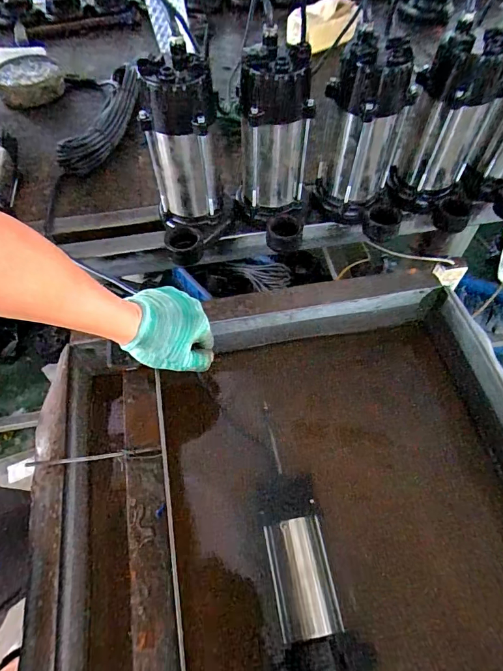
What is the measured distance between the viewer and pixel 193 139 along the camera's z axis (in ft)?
1.687

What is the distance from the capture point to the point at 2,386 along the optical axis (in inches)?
54.20

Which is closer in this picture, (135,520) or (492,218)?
(135,520)

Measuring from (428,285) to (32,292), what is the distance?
526mm

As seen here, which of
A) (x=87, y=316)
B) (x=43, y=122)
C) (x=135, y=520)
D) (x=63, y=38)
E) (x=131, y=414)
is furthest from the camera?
(x=63, y=38)

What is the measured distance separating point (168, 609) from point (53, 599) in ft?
0.368

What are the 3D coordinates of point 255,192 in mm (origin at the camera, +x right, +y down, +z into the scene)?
(6, -217, 608)

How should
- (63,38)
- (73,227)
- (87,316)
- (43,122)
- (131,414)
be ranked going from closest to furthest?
(87,316) → (131,414) → (73,227) → (43,122) → (63,38)

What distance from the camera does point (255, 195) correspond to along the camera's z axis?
612mm

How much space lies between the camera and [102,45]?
0.985 meters

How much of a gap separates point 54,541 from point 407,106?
0.683 metres

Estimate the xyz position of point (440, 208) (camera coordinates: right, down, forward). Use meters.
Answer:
(0.309, -0.208, 0.654)

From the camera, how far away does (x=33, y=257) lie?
0.317 m

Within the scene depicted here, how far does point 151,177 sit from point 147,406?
1.477 feet

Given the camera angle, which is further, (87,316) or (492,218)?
(492,218)

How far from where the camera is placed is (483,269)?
1.586 metres

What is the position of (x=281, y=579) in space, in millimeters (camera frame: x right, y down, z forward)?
(38, 305, 501)

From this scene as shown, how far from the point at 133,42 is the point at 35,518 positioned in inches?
43.38

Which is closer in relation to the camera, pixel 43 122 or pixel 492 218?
pixel 492 218

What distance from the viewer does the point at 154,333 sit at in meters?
0.466

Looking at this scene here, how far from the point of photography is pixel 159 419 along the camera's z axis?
48.2 cm

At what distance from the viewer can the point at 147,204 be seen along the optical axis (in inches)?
27.86

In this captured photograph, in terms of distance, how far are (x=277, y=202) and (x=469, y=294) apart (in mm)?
1244
